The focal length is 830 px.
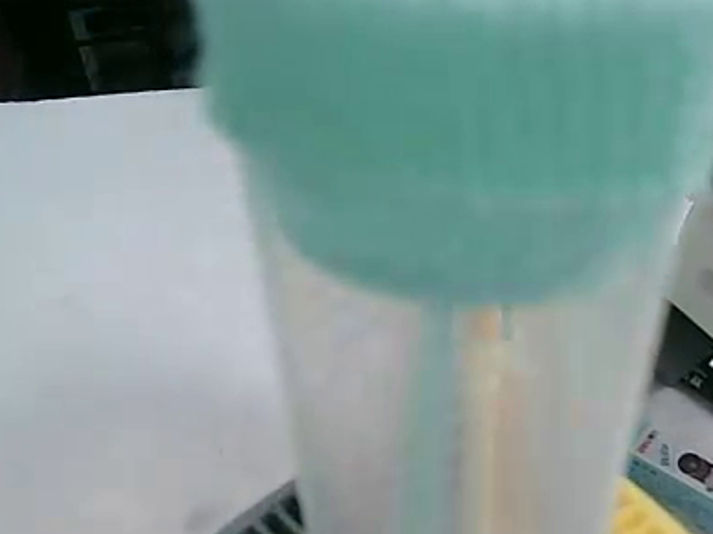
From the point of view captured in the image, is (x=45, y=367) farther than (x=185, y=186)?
No

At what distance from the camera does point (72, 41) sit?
5.270 ft

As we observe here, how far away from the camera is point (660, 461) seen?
0.260 meters

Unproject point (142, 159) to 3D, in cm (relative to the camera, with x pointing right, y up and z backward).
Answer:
(-10.3, 5.2, -41.6)

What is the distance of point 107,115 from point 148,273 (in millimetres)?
126

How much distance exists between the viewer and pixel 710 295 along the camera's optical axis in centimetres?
27.2

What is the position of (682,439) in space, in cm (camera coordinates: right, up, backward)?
(11.5, -6.1, -28.3)

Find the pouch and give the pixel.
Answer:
(465,146)

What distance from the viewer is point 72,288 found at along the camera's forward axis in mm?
350

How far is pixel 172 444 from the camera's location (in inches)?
11.36

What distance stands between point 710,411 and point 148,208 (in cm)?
25.4

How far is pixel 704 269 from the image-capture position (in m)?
0.270

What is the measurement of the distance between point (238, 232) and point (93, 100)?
0.137 meters

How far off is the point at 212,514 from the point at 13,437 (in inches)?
3.11

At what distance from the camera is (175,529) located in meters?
0.263

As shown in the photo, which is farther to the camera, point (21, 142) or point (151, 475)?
point (21, 142)

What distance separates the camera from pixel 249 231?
1.231 ft

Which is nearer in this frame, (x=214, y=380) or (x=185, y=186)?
(x=214, y=380)
